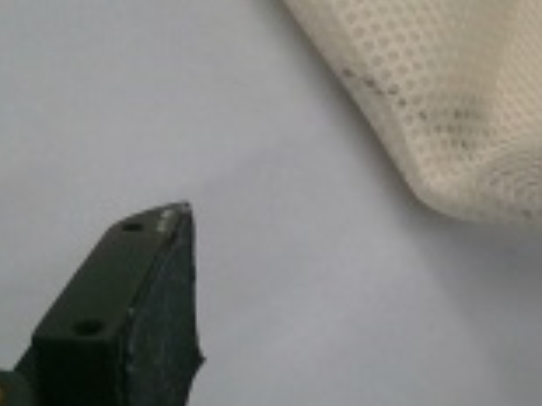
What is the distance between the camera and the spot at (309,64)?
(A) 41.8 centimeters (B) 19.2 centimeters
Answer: (B) 19.2 centimeters
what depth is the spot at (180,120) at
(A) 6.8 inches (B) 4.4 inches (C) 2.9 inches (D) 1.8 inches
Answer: (A) 6.8 inches
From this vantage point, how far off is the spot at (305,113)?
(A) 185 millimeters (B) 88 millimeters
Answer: (A) 185 millimeters
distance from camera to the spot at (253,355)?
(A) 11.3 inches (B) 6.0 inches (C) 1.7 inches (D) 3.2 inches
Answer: (B) 6.0 inches
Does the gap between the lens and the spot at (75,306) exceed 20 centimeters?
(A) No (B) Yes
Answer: (A) No
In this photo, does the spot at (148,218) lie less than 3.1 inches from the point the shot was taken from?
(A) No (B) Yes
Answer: (A) No
